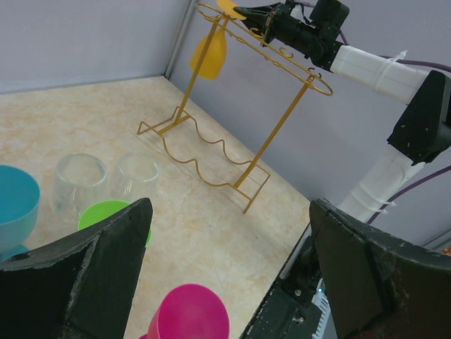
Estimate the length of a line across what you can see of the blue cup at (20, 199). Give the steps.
Actual size: about 8.8 cm
Opposite edges: (20, 169), (20, 245)
Apparent size = 245 - 169 = 76 px
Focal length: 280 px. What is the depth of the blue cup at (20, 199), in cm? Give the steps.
Depth = focal length * actual size / apparent size = 280 * 8.8 / 76 = 32.4 cm
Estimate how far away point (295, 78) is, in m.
0.818
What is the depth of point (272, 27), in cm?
59.5
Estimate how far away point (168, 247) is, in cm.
52.6
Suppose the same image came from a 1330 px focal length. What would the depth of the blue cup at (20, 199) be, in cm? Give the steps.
Depth = focal length * actual size / apparent size = 1330 * 8.8 / 76 = 154.0 cm
